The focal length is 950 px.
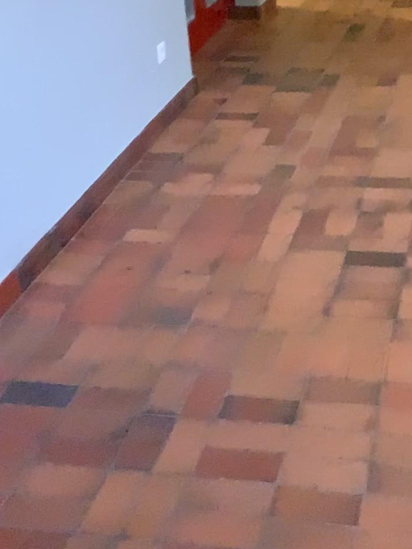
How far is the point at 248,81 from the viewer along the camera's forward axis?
4.72 meters

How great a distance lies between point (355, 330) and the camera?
8.83 feet

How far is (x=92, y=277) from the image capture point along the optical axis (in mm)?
3100

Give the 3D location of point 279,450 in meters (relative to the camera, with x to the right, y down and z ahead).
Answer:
(0.18, 0.42, 2.29)

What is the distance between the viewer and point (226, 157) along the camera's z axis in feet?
12.8

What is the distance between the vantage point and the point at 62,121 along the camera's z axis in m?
3.30

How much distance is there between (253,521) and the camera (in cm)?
210

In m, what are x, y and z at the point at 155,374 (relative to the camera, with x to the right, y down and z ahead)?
(-0.13, 0.27, 2.61)

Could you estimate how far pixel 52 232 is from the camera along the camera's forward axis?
3.33 metres

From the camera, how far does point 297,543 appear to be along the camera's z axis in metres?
2.03

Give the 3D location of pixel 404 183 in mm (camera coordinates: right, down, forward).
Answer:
(749, -341, 3517)

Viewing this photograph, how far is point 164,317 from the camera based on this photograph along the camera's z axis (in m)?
2.86
